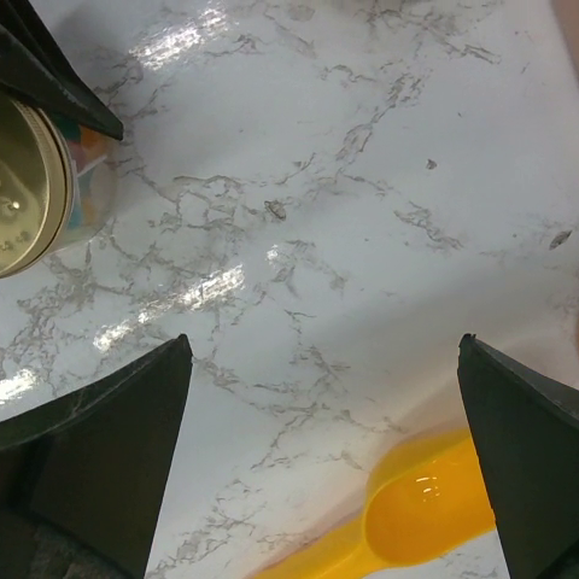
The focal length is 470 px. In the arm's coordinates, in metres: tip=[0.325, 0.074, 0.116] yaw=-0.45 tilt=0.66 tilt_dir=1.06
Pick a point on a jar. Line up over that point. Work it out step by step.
Jar: at (0, 199)
Spot straight below the gripper: (315, 287)
Error right in the picture ≈ -0.119 m
Error up in the picture ≈ 0.048 m
Picture right, in the arm's axes = (cos(yaw), sin(yaw)) = (cos(-0.45), sin(-0.45)) = (0.900, -0.435)
Picture up, in the arm's axes = (-sin(yaw), cos(yaw)) = (0.435, 0.900)
Move = error right × picture right + error up × picture up = -0.119 × (0.900, -0.435) + 0.048 × (0.435, 0.900) = (-0.086, 0.095) m
Target = tip + move = (0.325, 0.074) + (-0.086, 0.095) = (0.239, 0.169) m
Distance to move = √((-0.086)² + 0.095²) = 0.128 m
Lined up before moving (within 0.02 m)? 0.128 ≥ 0.02, so no
